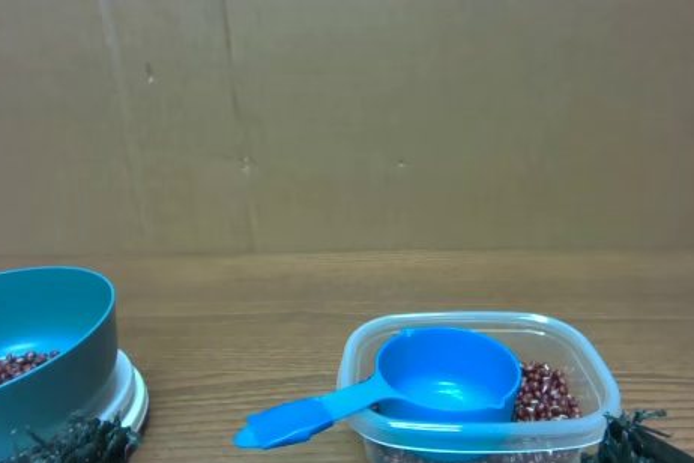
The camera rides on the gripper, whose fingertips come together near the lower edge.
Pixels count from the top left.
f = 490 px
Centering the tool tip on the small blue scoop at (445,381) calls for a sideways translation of 55 mm to the right.
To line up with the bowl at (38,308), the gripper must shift left.
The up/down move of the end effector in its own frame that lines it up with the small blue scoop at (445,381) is 137 mm down.
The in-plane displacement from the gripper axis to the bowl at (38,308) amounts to 255 mm to the left and 114 mm down.
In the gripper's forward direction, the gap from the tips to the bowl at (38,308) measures 256 mm.
